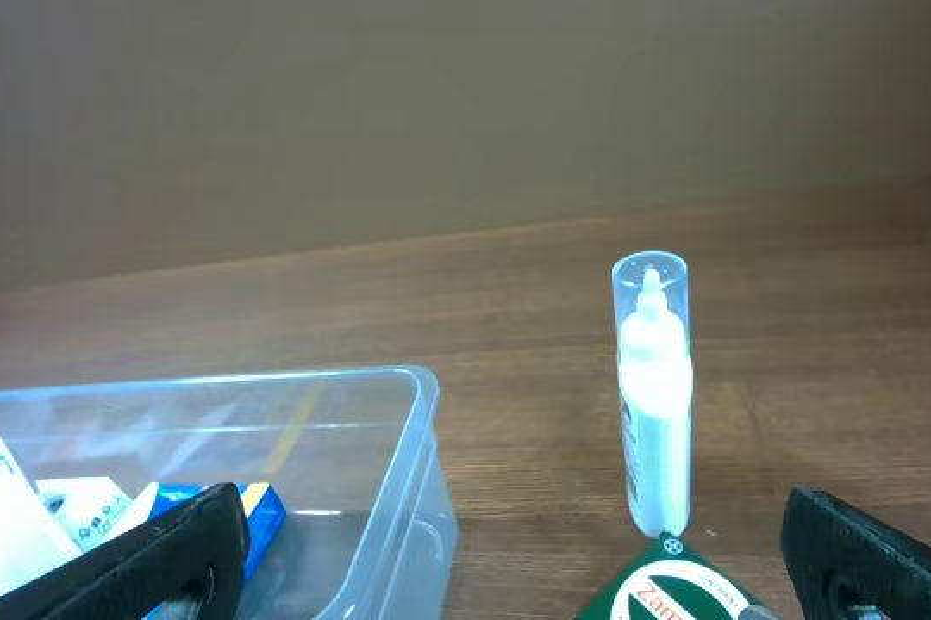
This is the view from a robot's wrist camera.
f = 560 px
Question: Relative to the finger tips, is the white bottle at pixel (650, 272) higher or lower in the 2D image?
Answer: higher

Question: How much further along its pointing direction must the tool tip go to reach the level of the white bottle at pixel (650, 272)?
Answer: 127 mm

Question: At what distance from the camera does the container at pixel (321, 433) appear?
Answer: 295 mm

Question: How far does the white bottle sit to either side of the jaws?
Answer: 45 mm right

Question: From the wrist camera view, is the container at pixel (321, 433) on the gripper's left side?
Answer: yes

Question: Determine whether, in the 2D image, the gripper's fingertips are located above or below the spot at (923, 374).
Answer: below

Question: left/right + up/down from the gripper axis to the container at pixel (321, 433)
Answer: 111 mm left and 112 mm down

